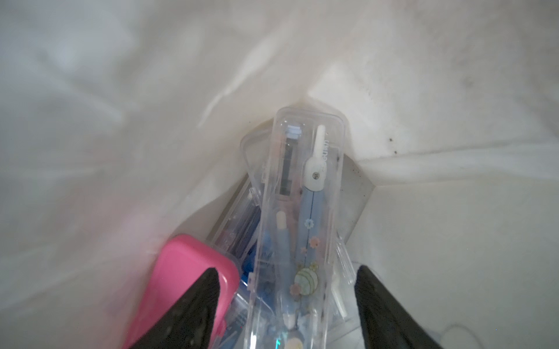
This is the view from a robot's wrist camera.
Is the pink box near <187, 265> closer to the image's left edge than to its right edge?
yes
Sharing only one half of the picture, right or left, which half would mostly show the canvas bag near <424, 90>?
right
